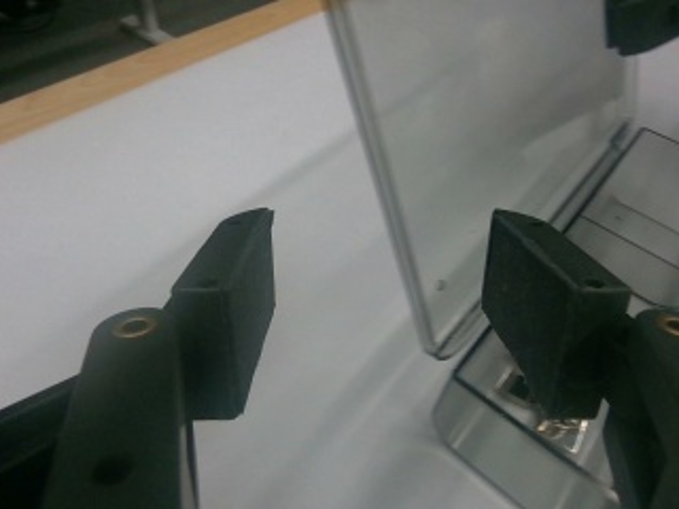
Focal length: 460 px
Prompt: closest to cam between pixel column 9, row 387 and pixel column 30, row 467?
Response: pixel column 30, row 467

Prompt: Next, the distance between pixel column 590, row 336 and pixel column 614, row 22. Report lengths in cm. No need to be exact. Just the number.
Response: 18

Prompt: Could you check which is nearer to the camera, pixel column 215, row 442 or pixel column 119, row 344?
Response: pixel column 119, row 344

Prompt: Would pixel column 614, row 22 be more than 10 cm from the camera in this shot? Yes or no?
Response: Yes

